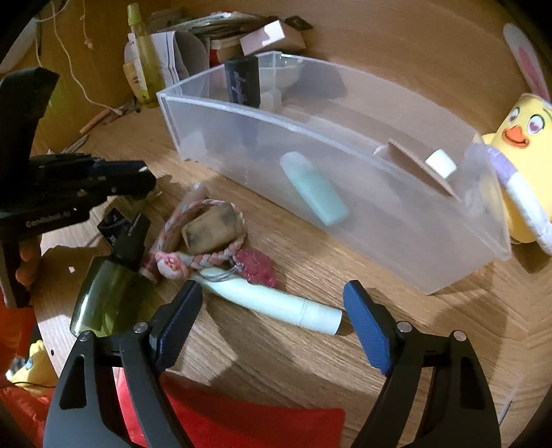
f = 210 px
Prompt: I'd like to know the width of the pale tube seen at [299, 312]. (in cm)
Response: 1.5 cm

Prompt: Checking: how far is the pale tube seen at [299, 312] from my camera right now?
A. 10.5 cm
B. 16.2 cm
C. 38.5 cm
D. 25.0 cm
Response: A

